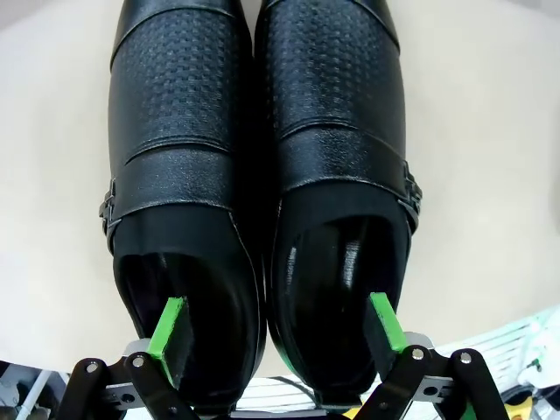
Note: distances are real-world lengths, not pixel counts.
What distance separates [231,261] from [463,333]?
0.273 meters

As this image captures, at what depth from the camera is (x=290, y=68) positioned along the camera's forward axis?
0.126 metres

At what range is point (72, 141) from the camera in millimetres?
178

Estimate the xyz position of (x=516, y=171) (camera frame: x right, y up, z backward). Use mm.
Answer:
(200, 37, -213)

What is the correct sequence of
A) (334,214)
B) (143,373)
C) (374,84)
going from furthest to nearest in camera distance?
(374,84)
(334,214)
(143,373)

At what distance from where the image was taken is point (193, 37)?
0.123 metres

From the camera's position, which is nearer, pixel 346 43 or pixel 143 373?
pixel 143 373

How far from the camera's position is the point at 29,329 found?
22.5cm

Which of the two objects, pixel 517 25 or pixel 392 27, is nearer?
pixel 392 27

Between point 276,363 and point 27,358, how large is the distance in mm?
272

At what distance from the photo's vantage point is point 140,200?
10.9cm

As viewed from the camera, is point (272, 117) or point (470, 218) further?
point (470, 218)

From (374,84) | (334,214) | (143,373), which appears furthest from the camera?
(374,84)

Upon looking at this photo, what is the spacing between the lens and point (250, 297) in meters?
0.118

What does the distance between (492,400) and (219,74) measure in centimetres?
15.6

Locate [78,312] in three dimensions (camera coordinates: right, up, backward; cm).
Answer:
(-17.0, -8.3, -22.2)

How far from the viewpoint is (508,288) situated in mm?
253

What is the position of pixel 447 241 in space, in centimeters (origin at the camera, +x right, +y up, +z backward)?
(13.4, -2.1, -22.7)

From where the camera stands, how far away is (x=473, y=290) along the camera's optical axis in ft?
0.812

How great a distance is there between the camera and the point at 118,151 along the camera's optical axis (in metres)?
0.124

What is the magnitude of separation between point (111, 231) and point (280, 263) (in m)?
0.069

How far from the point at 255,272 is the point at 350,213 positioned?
0.141ft

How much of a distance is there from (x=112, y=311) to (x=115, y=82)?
0.177 meters
